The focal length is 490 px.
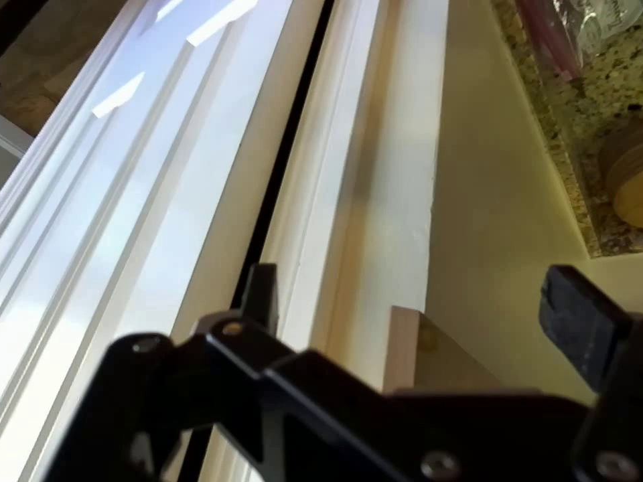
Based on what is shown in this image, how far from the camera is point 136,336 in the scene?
0.108 m

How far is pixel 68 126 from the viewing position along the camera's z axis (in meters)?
0.770

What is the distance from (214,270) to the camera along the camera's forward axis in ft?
1.018

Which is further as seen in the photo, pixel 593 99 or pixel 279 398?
pixel 593 99

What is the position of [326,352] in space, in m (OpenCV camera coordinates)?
(0.003, 0.058, 0.255)

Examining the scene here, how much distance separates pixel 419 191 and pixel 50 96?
2555mm

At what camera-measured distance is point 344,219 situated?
0.300m

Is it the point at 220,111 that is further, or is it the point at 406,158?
the point at 220,111

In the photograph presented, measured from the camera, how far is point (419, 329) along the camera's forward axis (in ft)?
0.624

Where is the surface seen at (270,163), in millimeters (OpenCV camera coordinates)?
(-38, -59, 370)

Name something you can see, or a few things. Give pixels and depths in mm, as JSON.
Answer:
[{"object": "white door", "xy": [157, 167], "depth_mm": 428}]

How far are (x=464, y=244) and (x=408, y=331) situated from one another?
133 millimetres

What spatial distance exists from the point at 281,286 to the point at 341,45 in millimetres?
230

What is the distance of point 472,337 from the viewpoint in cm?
29.1

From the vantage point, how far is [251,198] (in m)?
0.348

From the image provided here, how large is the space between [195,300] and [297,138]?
15.4 centimetres

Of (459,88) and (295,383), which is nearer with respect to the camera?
(295,383)

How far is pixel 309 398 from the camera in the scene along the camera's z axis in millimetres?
85
